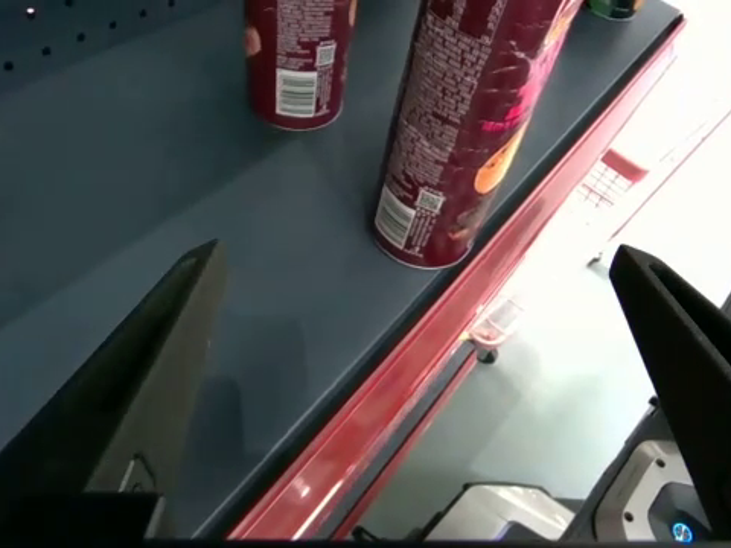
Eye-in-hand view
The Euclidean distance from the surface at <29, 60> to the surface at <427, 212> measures 27 cm.
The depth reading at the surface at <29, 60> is 32 cm.
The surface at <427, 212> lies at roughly 25 cm from the camera.
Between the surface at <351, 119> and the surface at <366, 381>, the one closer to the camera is the surface at <366, 381>.
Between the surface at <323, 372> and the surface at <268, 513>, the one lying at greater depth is the surface at <323, 372>.
